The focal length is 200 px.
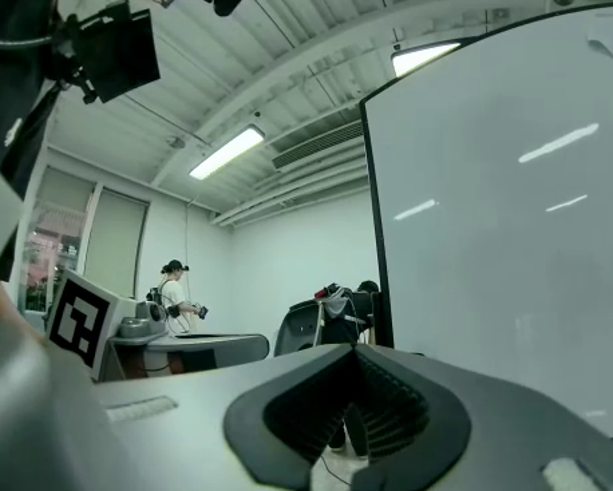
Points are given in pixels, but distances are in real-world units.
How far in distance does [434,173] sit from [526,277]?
0.26 metres

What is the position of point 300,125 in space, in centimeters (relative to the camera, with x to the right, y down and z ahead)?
(-9.7, -114.5, 179.9)

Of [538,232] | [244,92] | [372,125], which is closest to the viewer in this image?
[538,232]

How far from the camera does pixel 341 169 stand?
221.3 cm

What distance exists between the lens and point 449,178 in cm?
31.0

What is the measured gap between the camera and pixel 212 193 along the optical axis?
3.53 meters

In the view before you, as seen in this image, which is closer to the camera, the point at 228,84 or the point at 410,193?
the point at 410,193

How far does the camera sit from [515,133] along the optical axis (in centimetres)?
20.6

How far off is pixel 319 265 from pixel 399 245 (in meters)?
2.56

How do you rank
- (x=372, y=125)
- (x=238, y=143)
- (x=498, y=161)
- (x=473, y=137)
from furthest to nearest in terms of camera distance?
(x=238, y=143) → (x=372, y=125) → (x=473, y=137) → (x=498, y=161)

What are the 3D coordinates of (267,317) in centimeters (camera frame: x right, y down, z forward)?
(-69.3, 120.8, 337.8)

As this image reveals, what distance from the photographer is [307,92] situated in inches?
63.76

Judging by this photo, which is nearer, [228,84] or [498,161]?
[498,161]

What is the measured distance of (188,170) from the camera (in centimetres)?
284.9

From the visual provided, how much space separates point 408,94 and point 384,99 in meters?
0.08

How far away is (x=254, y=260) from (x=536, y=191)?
3794 millimetres

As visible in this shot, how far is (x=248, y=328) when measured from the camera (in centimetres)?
361.9

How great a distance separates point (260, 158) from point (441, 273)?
2.76 meters

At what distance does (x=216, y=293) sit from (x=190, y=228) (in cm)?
128.5

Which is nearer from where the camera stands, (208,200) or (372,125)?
(372,125)

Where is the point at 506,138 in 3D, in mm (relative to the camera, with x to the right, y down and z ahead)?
(340, -198, 221)

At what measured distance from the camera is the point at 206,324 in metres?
3.50

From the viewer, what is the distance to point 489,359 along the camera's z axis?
21.7 cm
